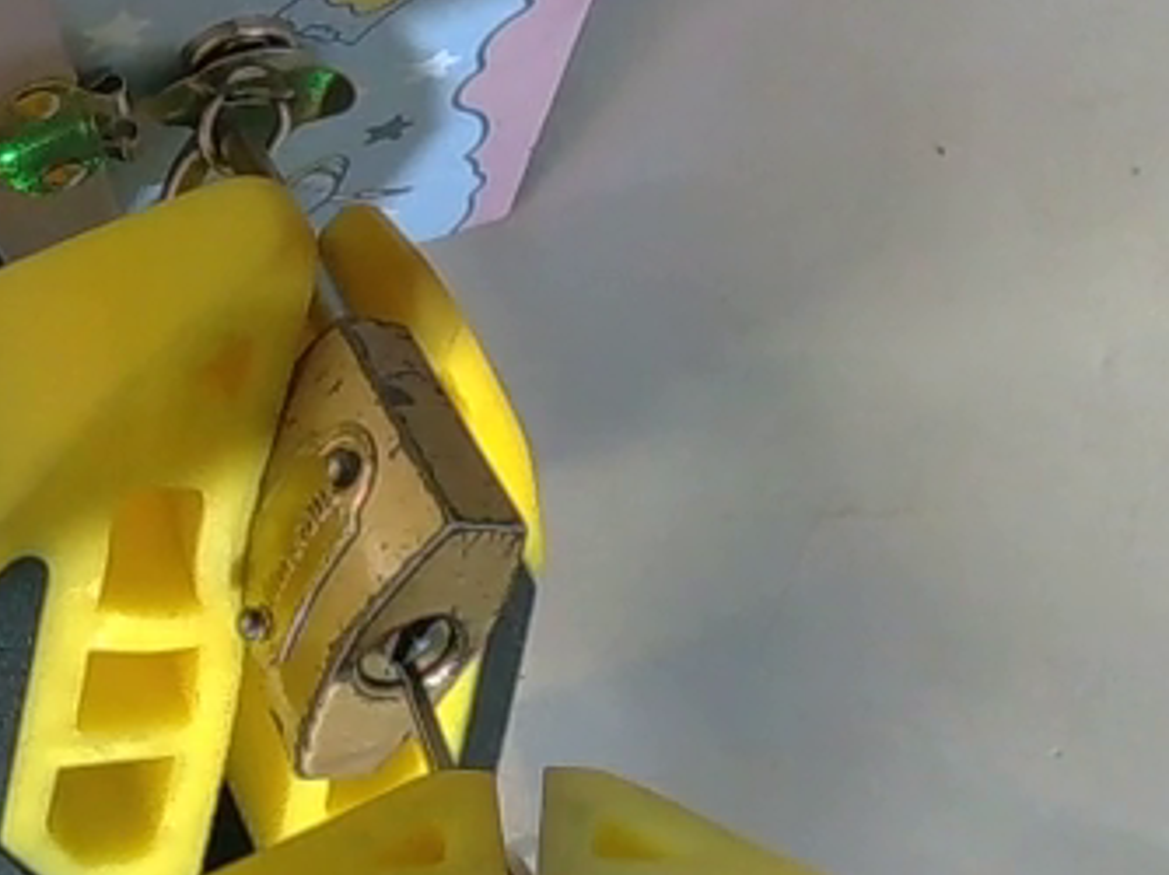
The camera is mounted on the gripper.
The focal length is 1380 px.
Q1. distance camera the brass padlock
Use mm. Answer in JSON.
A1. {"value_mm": 104}

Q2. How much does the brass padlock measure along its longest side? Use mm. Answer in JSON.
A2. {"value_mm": 36}

